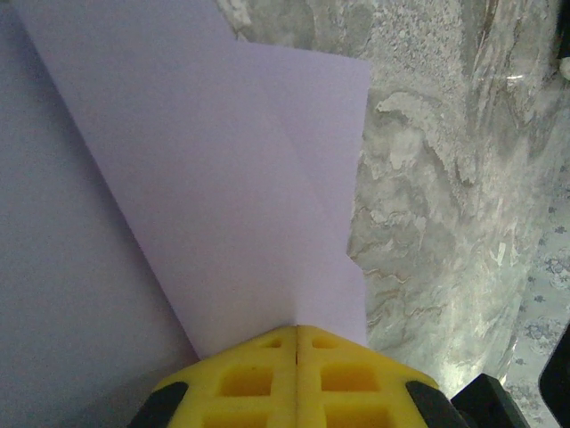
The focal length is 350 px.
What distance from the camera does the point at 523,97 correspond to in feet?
0.756

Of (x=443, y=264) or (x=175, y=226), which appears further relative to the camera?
(x=443, y=264)

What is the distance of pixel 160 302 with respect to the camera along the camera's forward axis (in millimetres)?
69

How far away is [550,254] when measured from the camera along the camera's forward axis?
541 millimetres

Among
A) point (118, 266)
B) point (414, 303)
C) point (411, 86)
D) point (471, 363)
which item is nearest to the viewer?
point (118, 266)

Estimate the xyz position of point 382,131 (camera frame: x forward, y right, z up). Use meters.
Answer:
(0.114, 0.030, 0.027)

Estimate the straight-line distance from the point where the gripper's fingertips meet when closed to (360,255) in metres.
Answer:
0.044

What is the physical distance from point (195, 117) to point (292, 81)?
0.027m

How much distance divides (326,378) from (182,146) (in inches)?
2.12

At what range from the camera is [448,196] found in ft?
0.567

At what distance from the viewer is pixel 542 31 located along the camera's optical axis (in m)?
0.225

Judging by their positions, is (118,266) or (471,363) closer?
(118,266)

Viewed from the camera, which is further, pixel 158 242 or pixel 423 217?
pixel 423 217

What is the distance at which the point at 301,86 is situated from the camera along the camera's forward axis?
8.1 cm

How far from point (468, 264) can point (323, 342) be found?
18.9 centimetres

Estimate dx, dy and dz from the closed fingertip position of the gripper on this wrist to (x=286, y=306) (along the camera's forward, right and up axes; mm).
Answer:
(2, -2, 10)

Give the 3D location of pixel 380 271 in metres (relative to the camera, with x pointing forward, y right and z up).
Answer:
(0.139, 0.036, -0.023)

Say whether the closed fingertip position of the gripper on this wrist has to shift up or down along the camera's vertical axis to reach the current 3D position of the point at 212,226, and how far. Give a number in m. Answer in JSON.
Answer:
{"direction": "up", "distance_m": 0.033}

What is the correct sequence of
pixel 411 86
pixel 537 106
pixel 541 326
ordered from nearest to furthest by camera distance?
pixel 411 86 < pixel 537 106 < pixel 541 326

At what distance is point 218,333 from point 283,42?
6.7 centimetres

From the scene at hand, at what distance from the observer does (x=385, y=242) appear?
0.135m

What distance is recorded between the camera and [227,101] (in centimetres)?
6.7

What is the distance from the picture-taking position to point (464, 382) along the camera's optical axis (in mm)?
332

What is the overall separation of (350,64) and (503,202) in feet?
0.742

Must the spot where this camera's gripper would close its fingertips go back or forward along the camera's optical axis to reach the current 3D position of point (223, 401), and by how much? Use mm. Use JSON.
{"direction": "back", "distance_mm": 35}

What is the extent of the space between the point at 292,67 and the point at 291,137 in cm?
1.6

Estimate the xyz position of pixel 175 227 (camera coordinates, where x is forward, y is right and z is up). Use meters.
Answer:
(0.066, -0.022, -0.003)
